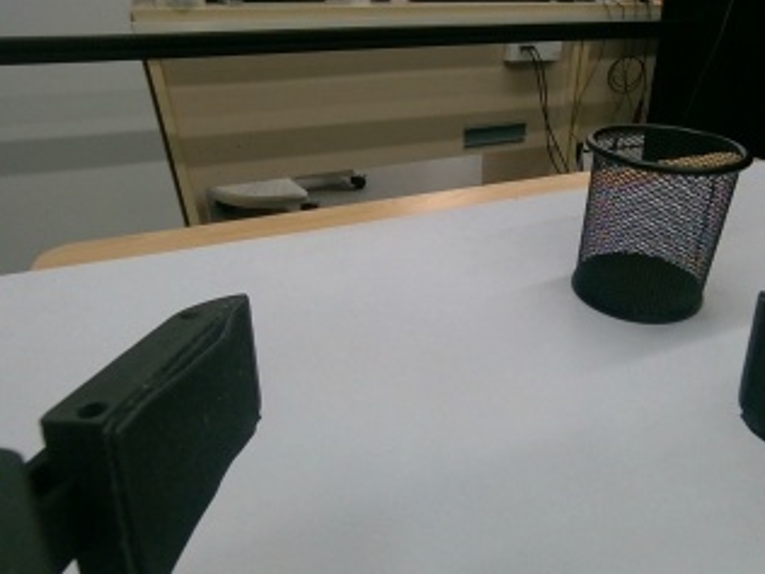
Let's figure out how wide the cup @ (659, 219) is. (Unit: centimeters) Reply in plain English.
Approximately 7.7 centimeters.
